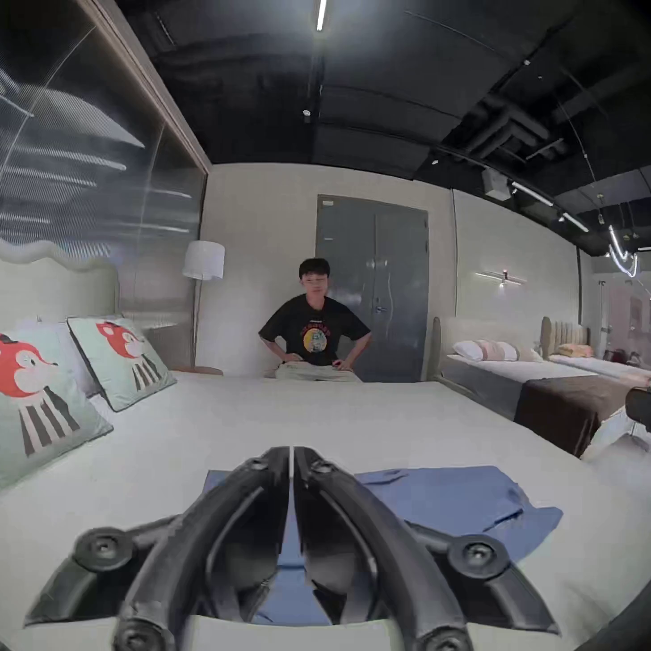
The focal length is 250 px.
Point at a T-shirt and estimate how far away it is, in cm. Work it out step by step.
Pixel: (312, 332)
Edge pixels: (285, 303), (336, 354)
Span in pixels = sqrt((336 - 285)**2 + (354 - 303)**2) = 72 px
Physical span ~ 48.9 cm
Distance = focal length * physical span / span in pixels = 250 * 48.9 / 72 = 169.8 cm
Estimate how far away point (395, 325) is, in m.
2.914
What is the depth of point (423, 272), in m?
2.848
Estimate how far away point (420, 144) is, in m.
1.930
